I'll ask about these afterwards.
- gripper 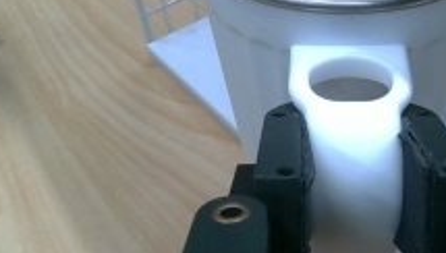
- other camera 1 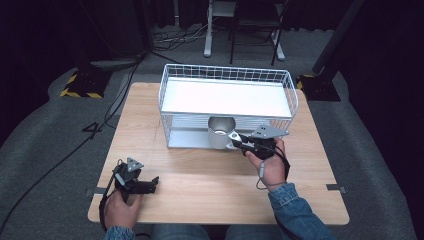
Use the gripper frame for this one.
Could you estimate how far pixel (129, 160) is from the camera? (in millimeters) Maybe 285 millimeters.
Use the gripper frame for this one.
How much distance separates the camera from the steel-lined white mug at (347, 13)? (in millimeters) Estimated at 90 millimeters.
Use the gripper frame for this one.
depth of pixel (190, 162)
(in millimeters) I'd say 277 millimeters.
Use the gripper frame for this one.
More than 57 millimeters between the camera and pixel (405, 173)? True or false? True.
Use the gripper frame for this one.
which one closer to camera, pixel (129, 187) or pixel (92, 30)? Pixel (129, 187) is the nearer one.
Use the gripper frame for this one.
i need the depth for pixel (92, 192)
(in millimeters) About 274 millimeters.
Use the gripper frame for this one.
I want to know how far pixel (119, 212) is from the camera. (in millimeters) That's 261 millimeters.
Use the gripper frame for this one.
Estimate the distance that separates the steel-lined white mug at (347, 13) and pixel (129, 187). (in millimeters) About 206 millimeters apart.
